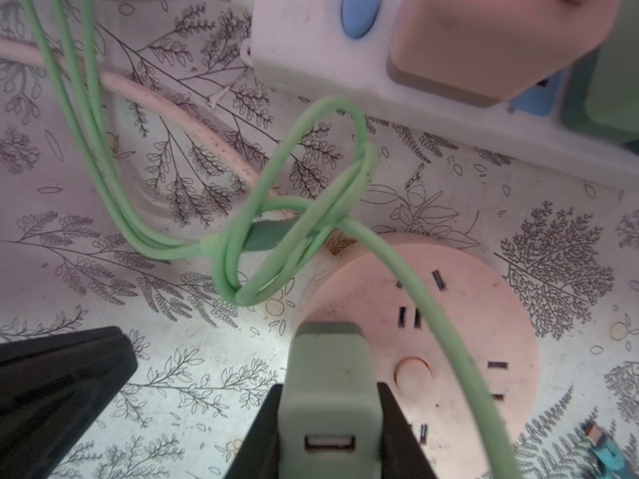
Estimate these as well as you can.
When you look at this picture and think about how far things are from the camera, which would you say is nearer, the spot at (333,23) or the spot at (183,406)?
Going with the spot at (333,23).
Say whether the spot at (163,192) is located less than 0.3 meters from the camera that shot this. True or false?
true
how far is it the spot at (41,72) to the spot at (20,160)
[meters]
0.037 meters or so.
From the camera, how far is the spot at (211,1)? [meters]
Approximately 0.126 meters.
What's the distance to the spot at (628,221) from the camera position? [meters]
I'd estimate 0.136 meters.
